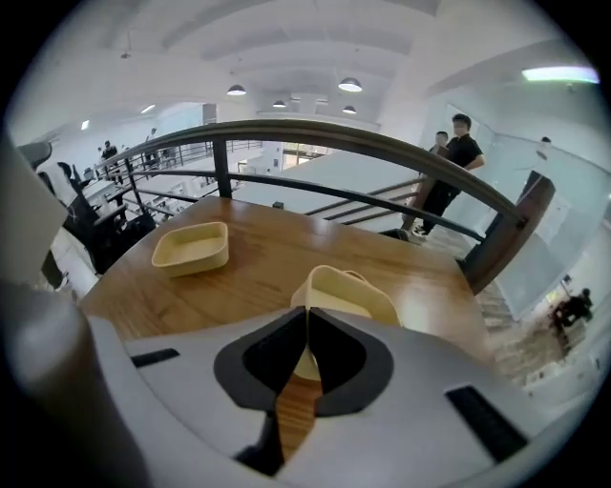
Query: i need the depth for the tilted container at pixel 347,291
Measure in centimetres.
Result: 17.0 cm.
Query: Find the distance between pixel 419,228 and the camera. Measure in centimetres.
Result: 195.3 cm.
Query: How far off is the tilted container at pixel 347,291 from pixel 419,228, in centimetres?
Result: 247.5 cm.
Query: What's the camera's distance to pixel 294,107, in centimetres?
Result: 444.2 cm.
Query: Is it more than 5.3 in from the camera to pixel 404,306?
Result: Yes.
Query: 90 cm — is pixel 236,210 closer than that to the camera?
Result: Yes.
